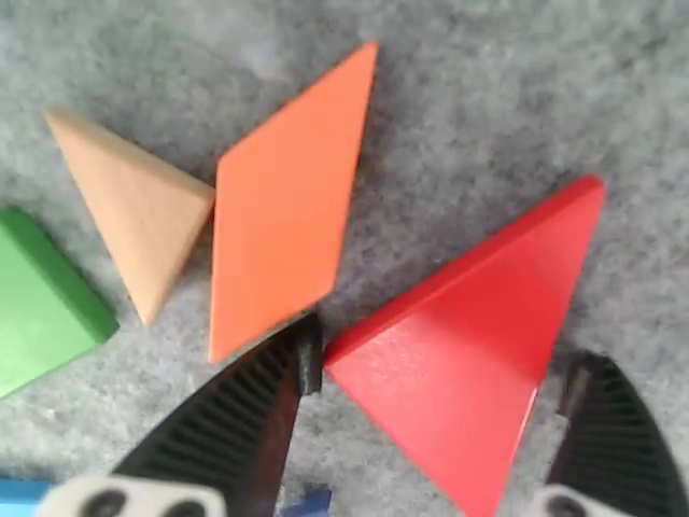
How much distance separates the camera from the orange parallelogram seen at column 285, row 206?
10.2 cm from the camera.
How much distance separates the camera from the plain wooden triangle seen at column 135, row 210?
10.1 cm from the camera.
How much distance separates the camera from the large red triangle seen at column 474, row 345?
11.5 cm from the camera.
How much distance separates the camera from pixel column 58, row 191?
10.8 cm from the camera.
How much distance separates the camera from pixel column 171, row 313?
12.0 cm from the camera.
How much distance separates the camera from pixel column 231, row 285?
11.0 cm from the camera.
